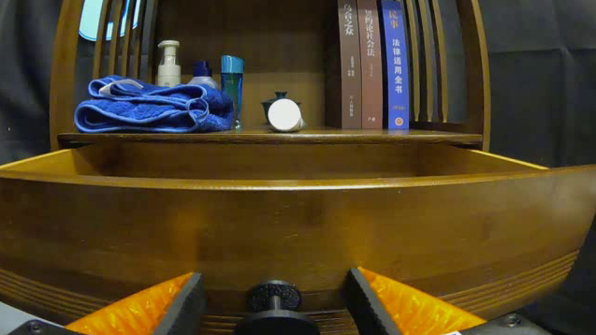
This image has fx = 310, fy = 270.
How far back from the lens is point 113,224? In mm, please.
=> 127 millimeters.
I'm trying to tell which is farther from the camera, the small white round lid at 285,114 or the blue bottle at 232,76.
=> My answer is the blue bottle.
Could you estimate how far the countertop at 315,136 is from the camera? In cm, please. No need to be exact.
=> Approximately 32 centimeters.
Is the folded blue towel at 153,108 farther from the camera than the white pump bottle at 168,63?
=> no
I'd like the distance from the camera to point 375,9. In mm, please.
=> Point 375,9 sits about 468 millimeters away.
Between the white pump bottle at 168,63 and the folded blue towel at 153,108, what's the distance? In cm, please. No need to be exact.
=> About 25 centimeters.
